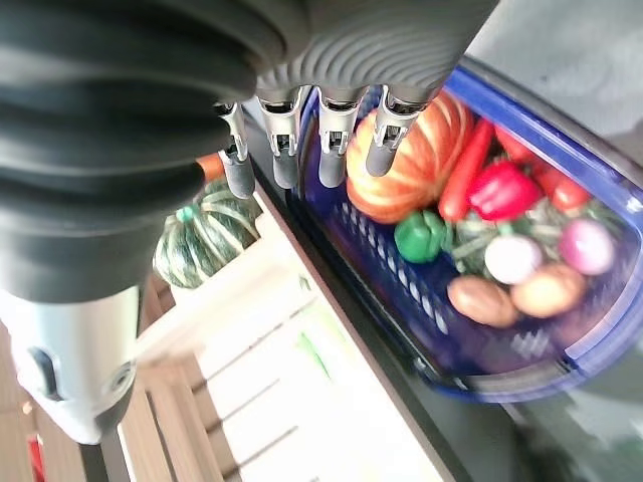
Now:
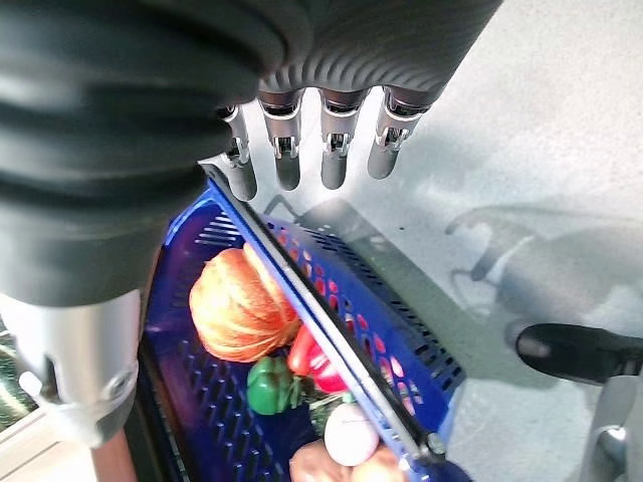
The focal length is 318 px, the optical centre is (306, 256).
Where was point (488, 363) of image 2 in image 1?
out of view
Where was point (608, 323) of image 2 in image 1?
out of view
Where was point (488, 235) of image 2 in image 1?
out of view
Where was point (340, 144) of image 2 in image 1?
on the gripper
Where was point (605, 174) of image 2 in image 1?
out of view
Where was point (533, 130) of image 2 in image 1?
out of view
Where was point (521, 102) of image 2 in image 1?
out of view
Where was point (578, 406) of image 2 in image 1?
out of view
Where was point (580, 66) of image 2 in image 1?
out of view
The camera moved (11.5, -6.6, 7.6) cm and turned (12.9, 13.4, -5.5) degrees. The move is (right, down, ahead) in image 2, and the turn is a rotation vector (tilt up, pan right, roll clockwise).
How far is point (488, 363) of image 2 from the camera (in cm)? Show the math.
In image 1: out of view, so can't triangulate
Estimated depth ≈ 50.8 cm
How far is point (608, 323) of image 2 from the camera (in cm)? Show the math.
In image 1: out of view, so can't triangulate
Estimated depth ≈ 43.9 cm
